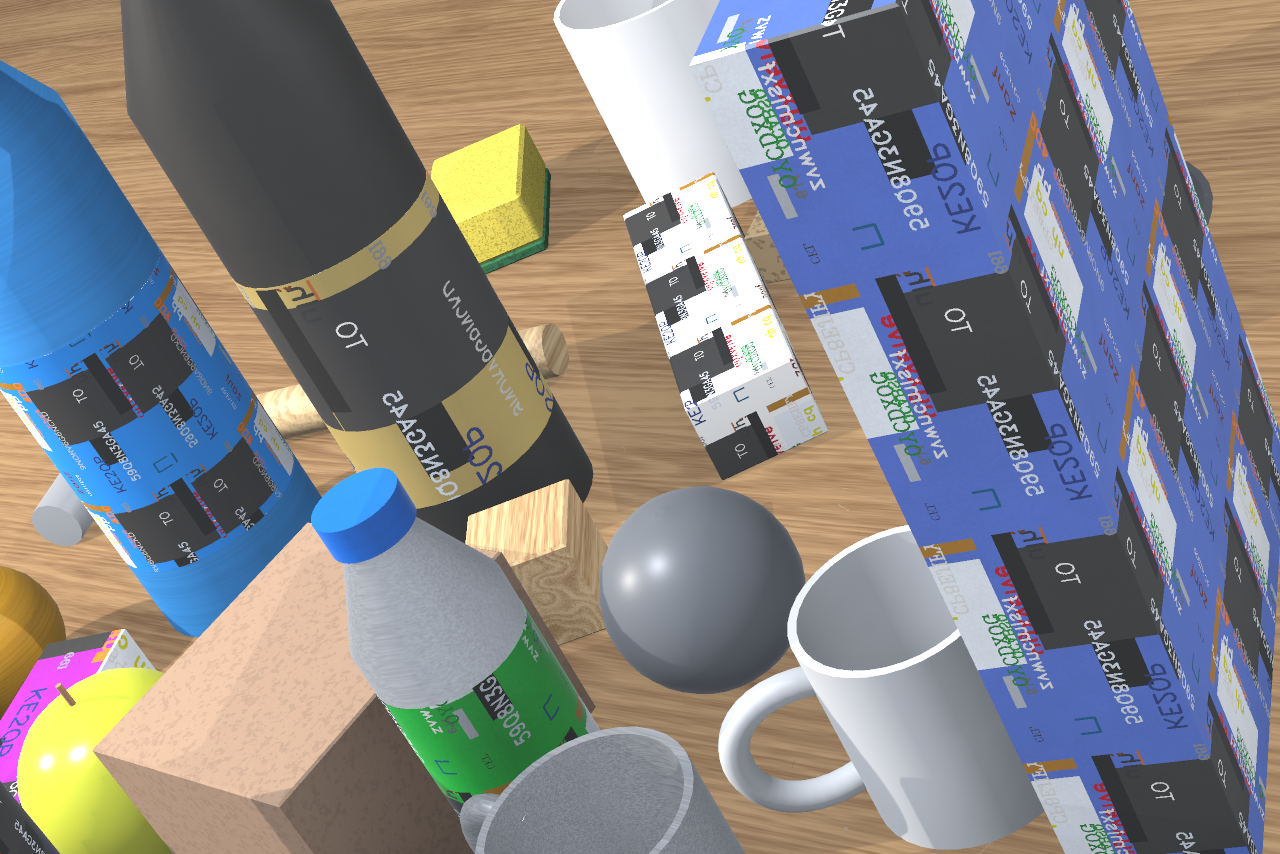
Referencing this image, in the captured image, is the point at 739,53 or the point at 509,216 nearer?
the point at 739,53

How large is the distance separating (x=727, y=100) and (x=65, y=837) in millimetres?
451

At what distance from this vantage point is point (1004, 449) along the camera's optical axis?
54.3cm

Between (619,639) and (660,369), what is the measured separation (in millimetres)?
246

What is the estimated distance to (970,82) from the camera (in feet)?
1.671

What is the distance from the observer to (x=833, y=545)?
2.716 ft

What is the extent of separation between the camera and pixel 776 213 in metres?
0.516

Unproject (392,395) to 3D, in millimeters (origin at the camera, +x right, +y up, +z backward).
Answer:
(-98, 12, -866)

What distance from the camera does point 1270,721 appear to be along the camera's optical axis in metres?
0.664

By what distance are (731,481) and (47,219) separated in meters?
0.291

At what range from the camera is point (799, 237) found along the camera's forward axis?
0.518m

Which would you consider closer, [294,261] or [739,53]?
[739,53]

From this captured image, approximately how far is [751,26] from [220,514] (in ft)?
1.652

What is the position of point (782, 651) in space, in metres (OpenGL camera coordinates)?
(0.050, -0.078, -0.764)

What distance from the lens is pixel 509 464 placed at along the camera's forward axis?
0.895 m

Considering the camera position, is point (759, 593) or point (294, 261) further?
point (294, 261)

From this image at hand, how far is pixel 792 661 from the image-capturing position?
2.573 ft
